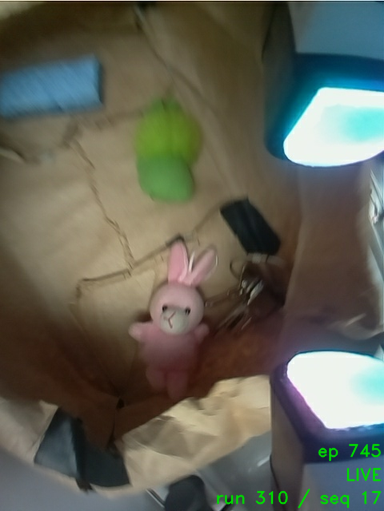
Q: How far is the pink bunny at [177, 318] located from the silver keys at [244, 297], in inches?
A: 2.6 inches.
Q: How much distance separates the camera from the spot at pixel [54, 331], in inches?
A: 7.5 inches.
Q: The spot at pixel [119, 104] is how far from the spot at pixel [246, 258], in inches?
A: 5.9 inches.
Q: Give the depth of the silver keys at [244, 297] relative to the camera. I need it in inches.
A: 8.3 inches.
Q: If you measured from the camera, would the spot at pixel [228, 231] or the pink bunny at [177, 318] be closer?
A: The pink bunny at [177, 318].
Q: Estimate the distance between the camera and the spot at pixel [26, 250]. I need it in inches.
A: 7.3 inches.
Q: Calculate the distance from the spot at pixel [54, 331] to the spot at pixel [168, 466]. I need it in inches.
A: 5.1 inches.
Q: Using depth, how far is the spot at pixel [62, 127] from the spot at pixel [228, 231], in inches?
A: 5.6 inches.
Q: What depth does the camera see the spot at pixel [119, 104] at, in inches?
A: 7.3 inches.
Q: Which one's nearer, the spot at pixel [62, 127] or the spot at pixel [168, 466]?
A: The spot at pixel [168, 466].
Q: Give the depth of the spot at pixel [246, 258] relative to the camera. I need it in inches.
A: 8.3 inches.
